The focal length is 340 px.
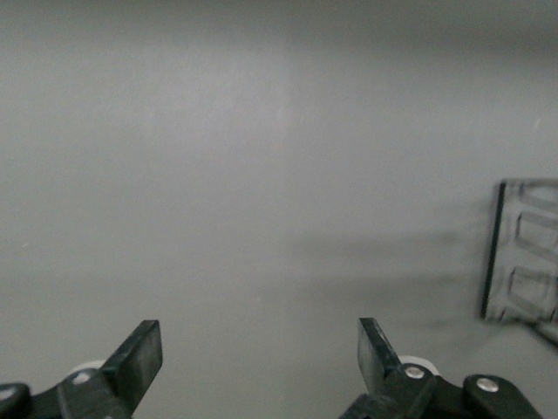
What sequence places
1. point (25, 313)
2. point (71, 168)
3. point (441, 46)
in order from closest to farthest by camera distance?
point (441, 46) < point (71, 168) < point (25, 313)

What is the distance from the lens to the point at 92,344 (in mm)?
576

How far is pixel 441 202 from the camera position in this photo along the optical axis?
0.518 meters

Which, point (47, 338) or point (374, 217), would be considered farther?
point (47, 338)

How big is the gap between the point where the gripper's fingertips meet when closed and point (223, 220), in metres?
0.381

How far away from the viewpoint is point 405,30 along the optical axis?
480 mm

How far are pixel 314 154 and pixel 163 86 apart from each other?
0.812 feet

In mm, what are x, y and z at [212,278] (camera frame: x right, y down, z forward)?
(-113, 105, 549)

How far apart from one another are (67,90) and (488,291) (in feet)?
2.384

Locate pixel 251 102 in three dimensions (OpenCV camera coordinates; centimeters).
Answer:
(-4.5, -16.5, 50.3)

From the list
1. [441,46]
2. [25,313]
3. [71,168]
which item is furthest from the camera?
[25,313]

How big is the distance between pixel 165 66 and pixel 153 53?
0.081 ft

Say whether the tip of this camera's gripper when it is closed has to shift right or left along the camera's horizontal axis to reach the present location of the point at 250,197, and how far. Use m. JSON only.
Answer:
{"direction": "left", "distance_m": 0.038}

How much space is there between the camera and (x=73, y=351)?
57.9cm

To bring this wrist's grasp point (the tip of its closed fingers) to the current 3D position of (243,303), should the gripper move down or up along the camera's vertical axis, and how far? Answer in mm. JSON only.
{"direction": "down", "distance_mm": 85}

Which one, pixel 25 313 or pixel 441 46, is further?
pixel 25 313

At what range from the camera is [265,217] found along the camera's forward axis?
530 millimetres

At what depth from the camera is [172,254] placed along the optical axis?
54.5 cm

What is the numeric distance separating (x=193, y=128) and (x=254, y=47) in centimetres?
14.9

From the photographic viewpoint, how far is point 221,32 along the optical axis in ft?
1.603

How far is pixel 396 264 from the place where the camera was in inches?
21.10

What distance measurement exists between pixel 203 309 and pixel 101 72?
399 mm

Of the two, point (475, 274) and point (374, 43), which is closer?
point (374, 43)

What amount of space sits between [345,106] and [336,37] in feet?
0.324

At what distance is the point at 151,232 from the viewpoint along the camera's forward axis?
0.540 metres

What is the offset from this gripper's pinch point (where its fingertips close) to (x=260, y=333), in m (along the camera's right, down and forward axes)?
(-0.025, 0.139, 0.398)

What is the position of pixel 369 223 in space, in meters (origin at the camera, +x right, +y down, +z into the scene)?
(0.136, 0.017, 0.527)
